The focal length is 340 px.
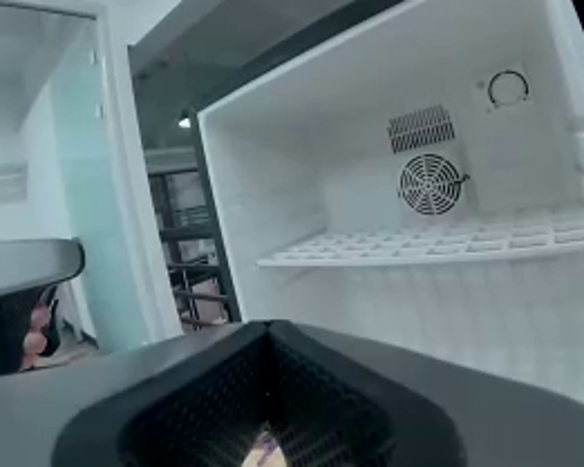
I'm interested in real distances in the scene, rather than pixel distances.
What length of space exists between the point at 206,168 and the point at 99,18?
1.84m

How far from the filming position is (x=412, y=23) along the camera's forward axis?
210mm

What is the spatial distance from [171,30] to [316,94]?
173.7 cm

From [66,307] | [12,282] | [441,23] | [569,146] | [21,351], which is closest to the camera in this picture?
[12,282]

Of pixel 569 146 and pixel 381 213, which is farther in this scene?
pixel 381 213

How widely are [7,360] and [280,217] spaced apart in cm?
34.1

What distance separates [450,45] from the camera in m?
0.26

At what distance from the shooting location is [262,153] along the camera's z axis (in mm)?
431

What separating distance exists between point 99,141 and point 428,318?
1.88m

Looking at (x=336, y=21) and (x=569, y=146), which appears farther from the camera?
(x=569, y=146)

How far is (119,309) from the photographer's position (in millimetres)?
1951

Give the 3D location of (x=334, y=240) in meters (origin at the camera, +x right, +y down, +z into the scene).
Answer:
(0.057, 0.010, 0.453)

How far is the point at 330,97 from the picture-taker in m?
0.36

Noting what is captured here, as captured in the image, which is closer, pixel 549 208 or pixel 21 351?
pixel 21 351

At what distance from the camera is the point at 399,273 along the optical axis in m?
0.48

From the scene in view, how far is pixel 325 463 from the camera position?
0.09 m

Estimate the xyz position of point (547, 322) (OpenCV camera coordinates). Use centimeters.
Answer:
(31.0, 12.1, 36.9)

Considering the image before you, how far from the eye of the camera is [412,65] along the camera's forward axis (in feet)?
1.00

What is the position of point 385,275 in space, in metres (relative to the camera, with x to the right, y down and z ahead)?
(0.138, 0.065, 0.499)

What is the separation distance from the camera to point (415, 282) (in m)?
0.47

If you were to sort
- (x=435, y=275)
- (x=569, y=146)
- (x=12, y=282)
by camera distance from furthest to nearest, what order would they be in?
(x=435, y=275) > (x=569, y=146) > (x=12, y=282)

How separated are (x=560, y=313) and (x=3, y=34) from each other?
2.45 meters

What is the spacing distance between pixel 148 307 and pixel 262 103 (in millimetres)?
1658
